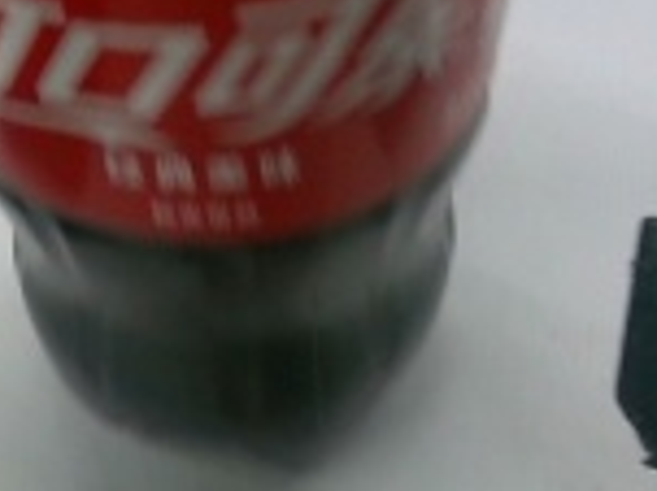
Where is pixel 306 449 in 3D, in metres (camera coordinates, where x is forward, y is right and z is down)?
(0.145, -0.004, 0.031)

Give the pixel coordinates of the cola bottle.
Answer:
[211,63]

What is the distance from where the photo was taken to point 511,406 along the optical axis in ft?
0.496

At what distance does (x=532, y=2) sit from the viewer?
208mm

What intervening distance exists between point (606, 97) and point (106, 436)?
115 millimetres

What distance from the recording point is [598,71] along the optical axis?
196 mm

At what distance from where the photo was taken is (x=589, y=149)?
0.184m

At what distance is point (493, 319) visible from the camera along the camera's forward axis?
0.526ft

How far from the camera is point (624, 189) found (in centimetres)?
17.8

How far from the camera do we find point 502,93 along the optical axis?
0.630 ft

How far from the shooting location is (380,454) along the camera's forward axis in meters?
0.145

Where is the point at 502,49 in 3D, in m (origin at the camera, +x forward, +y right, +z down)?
(0.200, 0.035, -0.040)
